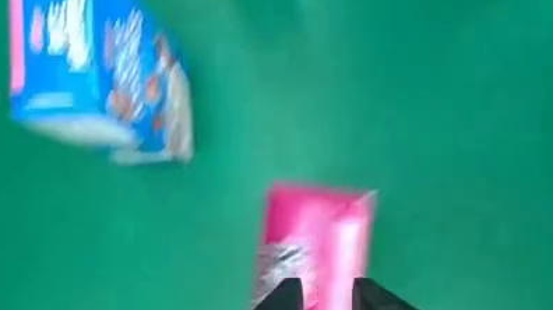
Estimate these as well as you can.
distance, fingertips to the pink Raisin Bran cereal box at (319, 218): 7.2 cm.
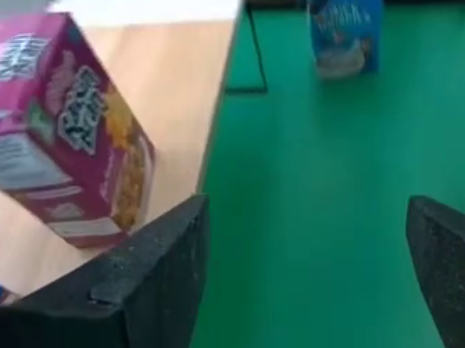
distance, fingertips to the pink Raisin Bran cereal box at (40, 126): 13.4 cm.
